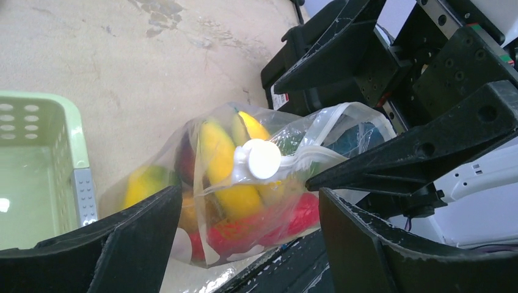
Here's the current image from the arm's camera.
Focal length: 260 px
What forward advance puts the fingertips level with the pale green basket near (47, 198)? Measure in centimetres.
5 cm.
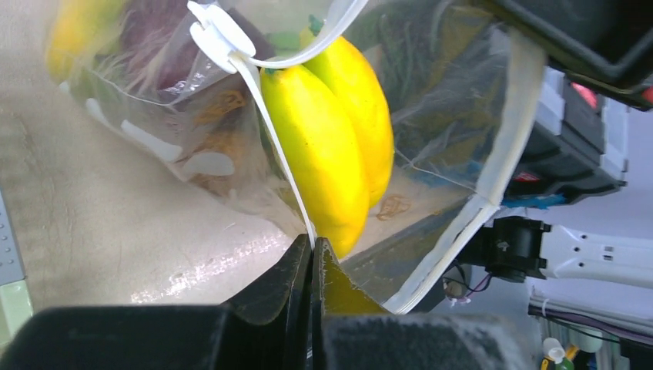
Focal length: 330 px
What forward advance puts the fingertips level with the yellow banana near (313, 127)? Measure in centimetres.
2 cm.
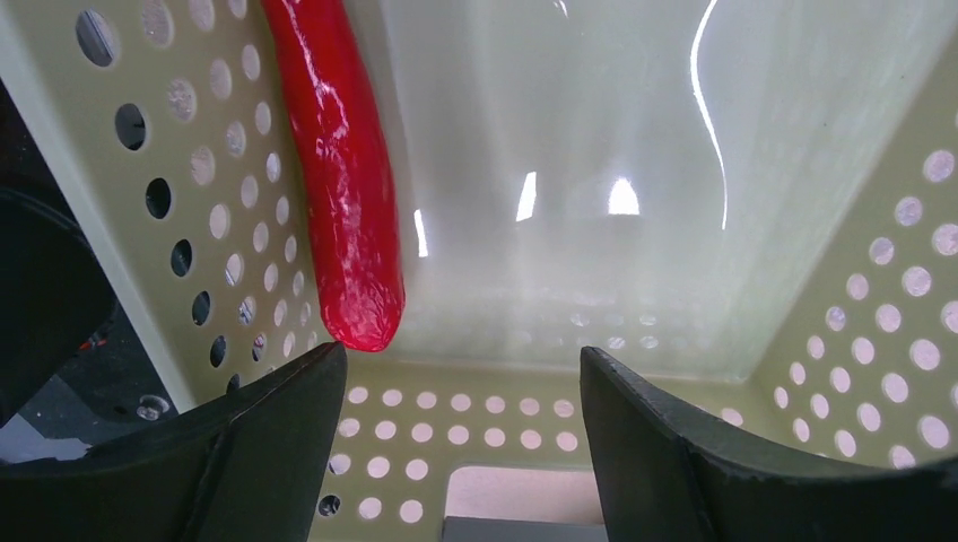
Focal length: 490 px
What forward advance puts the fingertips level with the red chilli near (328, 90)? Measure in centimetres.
5 cm.
